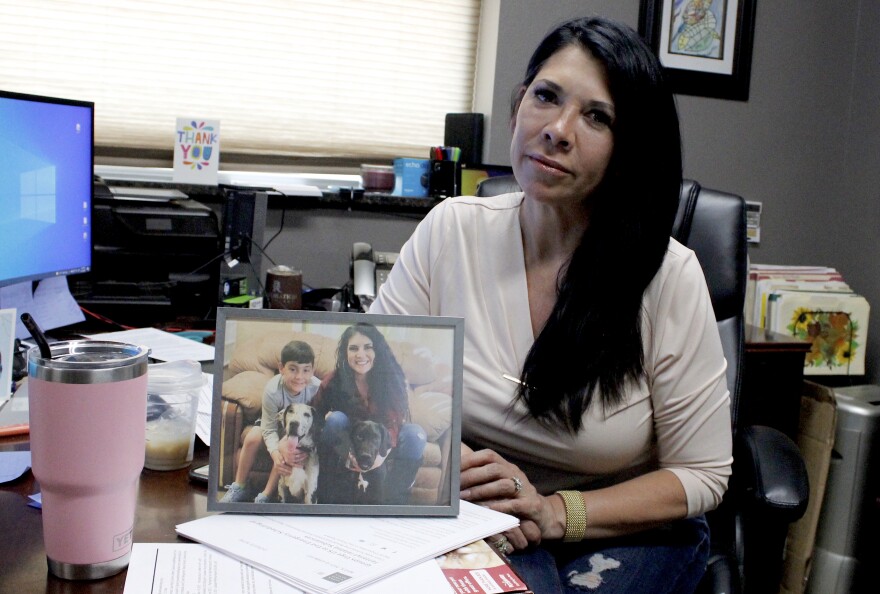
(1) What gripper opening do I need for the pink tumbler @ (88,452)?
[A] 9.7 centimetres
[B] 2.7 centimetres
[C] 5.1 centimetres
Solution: A
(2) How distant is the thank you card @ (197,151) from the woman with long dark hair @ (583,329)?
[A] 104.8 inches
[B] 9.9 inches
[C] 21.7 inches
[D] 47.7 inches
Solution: D
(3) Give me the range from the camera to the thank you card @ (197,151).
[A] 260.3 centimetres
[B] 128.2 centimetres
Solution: A
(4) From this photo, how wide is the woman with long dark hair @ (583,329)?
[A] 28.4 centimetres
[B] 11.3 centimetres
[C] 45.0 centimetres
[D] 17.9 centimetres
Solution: C
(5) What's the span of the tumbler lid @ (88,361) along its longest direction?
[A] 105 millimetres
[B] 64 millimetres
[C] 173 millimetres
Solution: A
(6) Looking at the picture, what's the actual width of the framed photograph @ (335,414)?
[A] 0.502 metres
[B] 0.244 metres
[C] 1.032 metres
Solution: B
